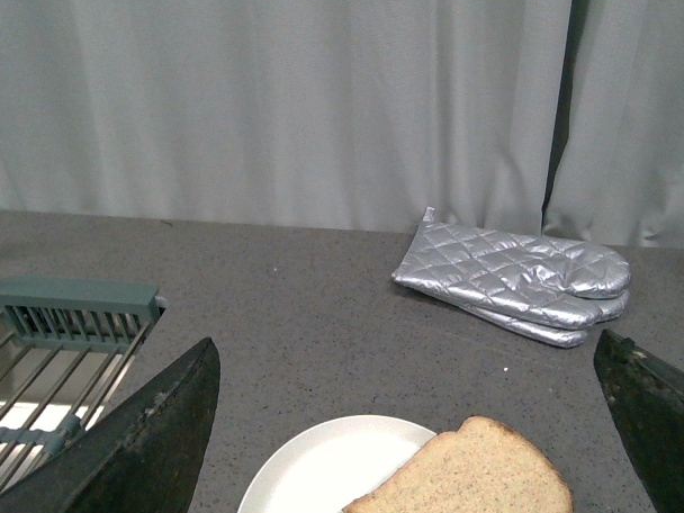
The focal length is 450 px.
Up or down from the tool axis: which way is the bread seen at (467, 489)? down
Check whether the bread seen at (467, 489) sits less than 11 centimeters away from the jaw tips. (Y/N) N
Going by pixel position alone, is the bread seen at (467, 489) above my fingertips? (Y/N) N
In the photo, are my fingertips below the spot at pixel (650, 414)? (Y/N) N
